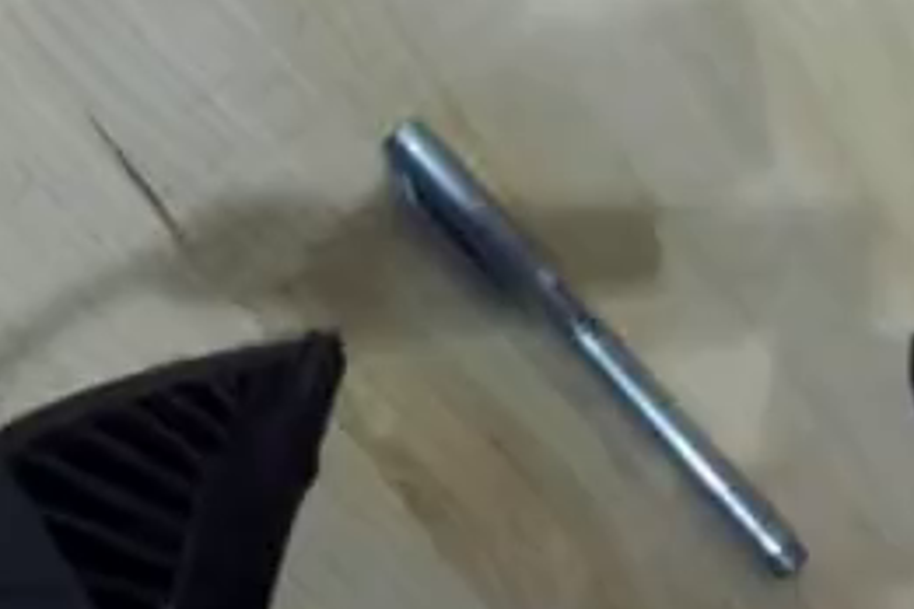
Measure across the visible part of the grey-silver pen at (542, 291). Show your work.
Physical size ≈ 14.2 cm
Opposite edges: (389, 135), (804, 557)
Size in pixels = √((804 − 389)² + (557 − 135)²) = 592 px
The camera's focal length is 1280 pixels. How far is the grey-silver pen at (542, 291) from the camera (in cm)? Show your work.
Distance = focal length × physical size ÷ size in pixels = 1280 × 14.2 ÷ 592 = 30.7 cm
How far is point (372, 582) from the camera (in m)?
0.293
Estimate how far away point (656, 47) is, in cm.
30.9
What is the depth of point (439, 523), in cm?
29.7
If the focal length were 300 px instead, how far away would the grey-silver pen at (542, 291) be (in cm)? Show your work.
Distance = focal length × physical size ÷ size in pixels = 300 × 14.2 ÷ 592 = 7.2 cm
